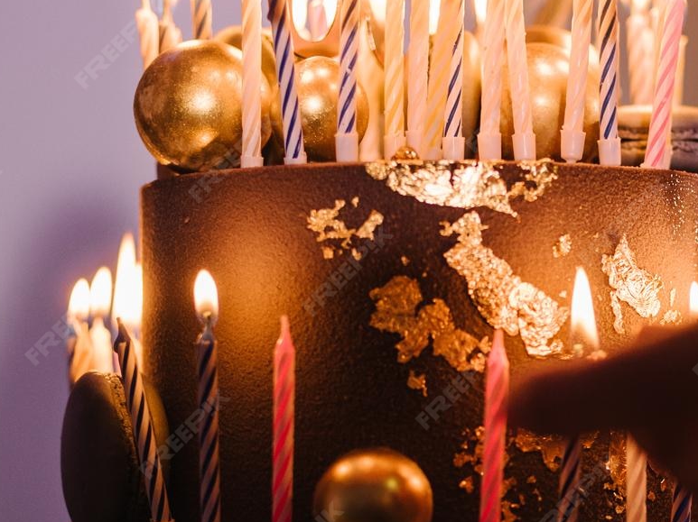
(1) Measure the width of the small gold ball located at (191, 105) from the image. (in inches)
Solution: 1.3
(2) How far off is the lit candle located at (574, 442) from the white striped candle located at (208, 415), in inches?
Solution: 3.8
